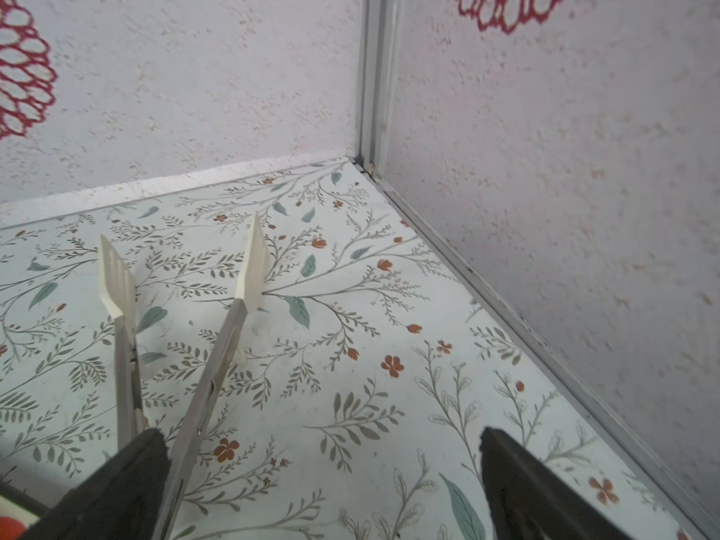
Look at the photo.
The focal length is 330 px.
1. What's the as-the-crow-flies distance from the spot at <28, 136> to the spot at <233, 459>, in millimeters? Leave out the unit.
423
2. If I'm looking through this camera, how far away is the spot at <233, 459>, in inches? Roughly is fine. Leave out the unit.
8
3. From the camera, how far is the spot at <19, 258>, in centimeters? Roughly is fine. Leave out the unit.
31
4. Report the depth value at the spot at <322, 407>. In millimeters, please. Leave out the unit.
229
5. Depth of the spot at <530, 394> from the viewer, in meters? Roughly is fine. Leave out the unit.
0.25
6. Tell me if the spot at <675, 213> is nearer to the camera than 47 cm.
yes
